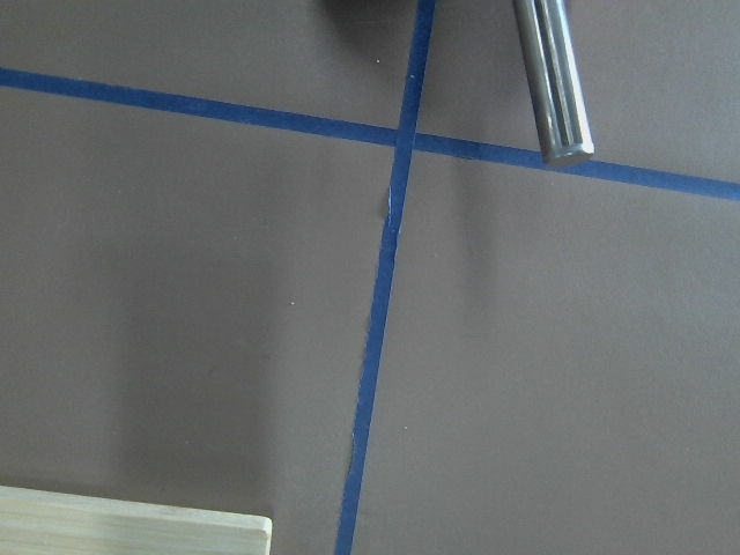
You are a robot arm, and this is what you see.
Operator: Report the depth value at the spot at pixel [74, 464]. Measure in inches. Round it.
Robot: 12
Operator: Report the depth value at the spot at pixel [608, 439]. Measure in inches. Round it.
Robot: 13
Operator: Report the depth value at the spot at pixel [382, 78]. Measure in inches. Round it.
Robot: 12
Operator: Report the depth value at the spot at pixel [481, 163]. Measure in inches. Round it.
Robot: 12
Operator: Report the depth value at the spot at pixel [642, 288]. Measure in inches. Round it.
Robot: 13
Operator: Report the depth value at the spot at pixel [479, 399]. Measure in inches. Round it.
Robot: 13
